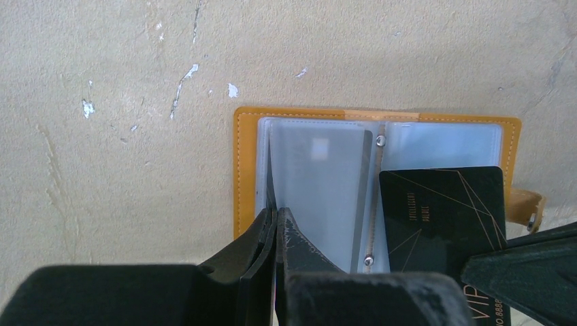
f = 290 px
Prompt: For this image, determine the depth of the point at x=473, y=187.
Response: The camera sees the point at x=473, y=187 at a depth of 12.8 cm.

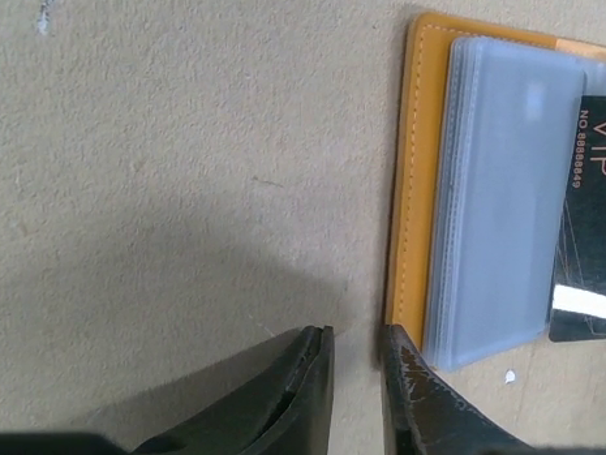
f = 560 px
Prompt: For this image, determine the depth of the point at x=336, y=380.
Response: The camera sees the point at x=336, y=380 at a depth of 15.9 cm.

